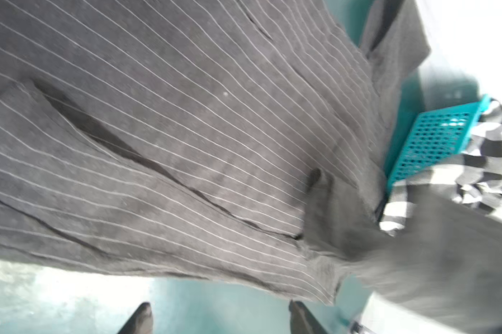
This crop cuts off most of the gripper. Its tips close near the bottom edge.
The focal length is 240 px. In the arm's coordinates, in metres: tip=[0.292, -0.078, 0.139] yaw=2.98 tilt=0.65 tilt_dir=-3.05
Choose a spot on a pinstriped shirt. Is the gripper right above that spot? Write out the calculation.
Pinstriped shirt: pixel (141, 123)
Where the gripper would land: (121, 209)
Gap right in the picture ~ 0.021 m
Gap up in the picture ~ 0.062 m
Picture right, in the arm's axes = (cos(yaw), sin(yaw)) = (cos(2.98), sin(2.98)) = (-0.987, 0.161)
Picture up, in the arm's axes = (-sin(yaw), cos(yaw)) = (-0.161, -0.987)
Move = gap right * picture right + gap up * picture up = 0.021 * (-0.987, 0.161) + 0.062 * (-0.161, -0.987) = (-0.031, -0.058) m
New position = tip + move = (0.292, -0.078) + (-0.031, -0.058) = (0.261, -0.136) m
Length of the move = sqrt((-0.031)**2 + (-0.058)**2) = 0.066 m
Lined up (within 0.02 m)? 0.066 >= 0.02, so no
